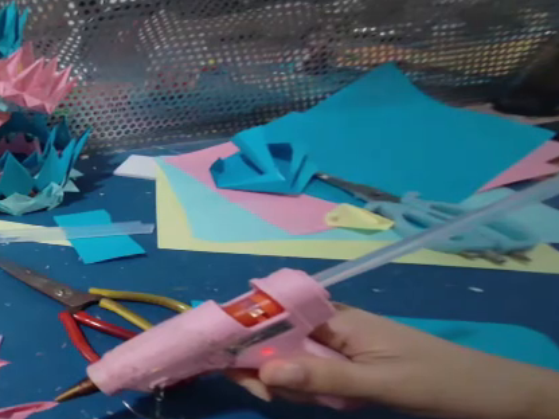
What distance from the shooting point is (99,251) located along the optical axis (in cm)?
36.9

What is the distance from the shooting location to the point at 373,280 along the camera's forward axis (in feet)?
1.387

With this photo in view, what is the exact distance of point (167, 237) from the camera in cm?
41.8

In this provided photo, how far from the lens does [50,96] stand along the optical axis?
1.270ft

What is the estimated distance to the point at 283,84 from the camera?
0.821 metres

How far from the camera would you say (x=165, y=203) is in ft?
1.549

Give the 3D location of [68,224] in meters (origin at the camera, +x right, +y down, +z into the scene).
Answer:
(-0.173, 0.010, 0.399)

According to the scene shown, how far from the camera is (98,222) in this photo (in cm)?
41.5

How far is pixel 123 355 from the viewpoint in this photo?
175 millimetres

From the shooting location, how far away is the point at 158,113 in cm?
66.2

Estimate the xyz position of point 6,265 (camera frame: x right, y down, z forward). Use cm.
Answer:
(-19.7, 5.6, 31.6)
